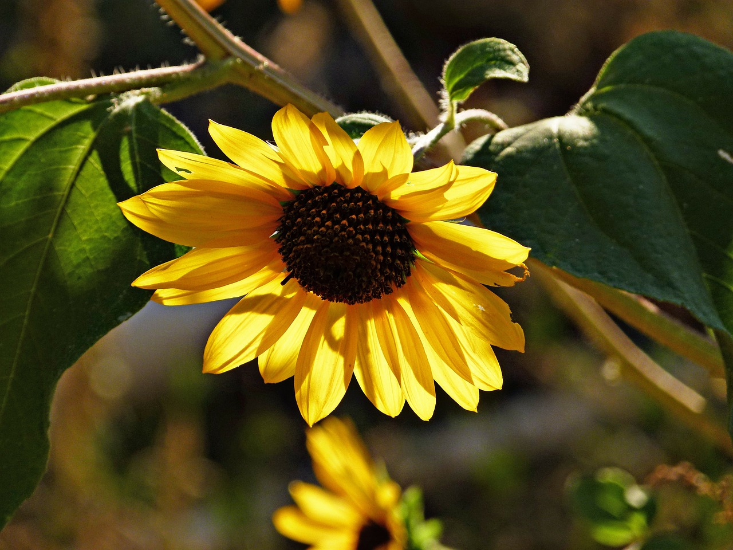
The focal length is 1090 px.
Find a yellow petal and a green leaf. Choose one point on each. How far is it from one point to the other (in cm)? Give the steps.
Yellow petal: at (202, 214), depth ≈ 23.5 cm
Green leaf: at (482, 67), depth ≈ 23.2 cm
Offset across the image ≈ 6.8 cm
Depth offset = 23.5 − 23.2 = 0.3 cm
Total distance = √(offset across the image² + depth offset²) = √(6.8² + 0.3²) = 6.8 cm
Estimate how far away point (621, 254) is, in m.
0.23
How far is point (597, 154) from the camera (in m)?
0.24
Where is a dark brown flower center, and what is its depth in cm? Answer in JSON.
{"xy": [343, 243], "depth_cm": 25.0}
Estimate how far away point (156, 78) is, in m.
0.25
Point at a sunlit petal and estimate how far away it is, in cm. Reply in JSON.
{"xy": [253, 325], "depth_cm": 24.7}
